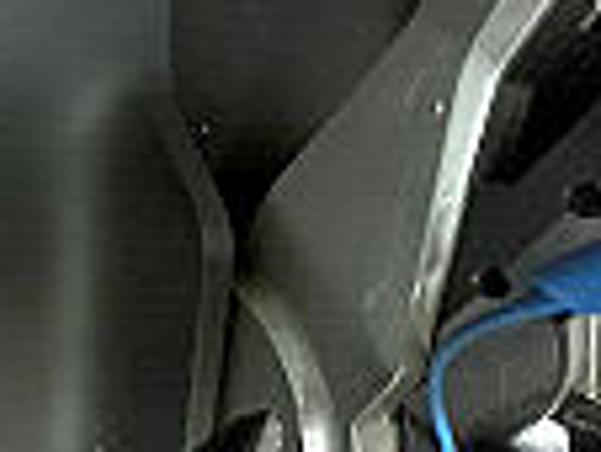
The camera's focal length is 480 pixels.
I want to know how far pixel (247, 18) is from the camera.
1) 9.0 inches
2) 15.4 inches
1
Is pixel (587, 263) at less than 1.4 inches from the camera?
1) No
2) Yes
1
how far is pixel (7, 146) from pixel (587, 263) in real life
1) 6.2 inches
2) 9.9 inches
1
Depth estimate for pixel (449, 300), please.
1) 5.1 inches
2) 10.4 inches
1
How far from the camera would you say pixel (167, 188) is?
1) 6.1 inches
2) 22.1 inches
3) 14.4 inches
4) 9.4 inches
1
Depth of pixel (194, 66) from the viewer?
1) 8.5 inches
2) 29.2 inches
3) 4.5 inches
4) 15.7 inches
1
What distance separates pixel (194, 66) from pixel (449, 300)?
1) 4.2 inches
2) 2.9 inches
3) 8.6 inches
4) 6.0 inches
4
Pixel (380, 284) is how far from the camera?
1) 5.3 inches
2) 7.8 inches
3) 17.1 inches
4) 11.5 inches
1
